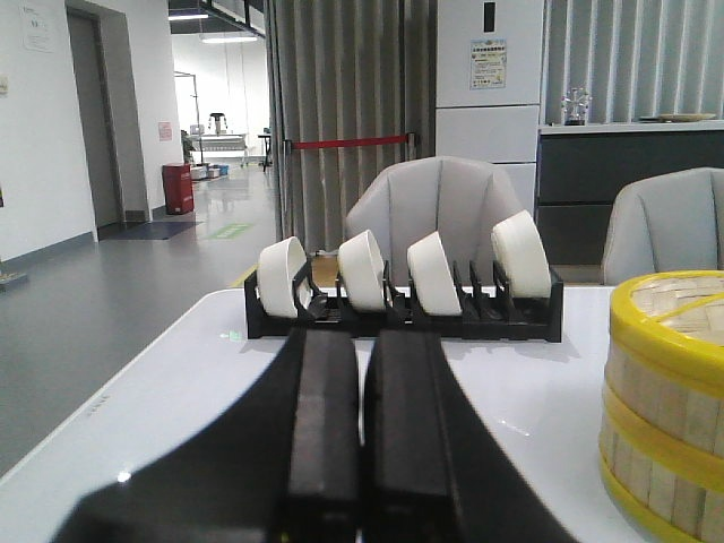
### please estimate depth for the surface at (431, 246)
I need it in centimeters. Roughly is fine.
About 72 cm

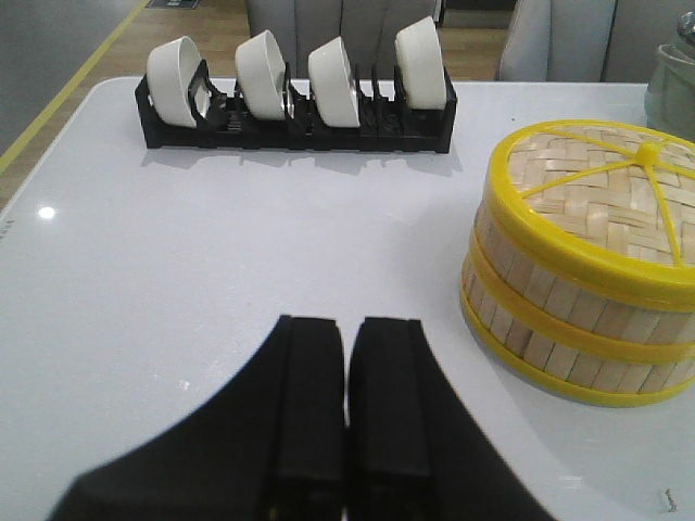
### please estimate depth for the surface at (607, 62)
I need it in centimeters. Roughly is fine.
About 104 cm

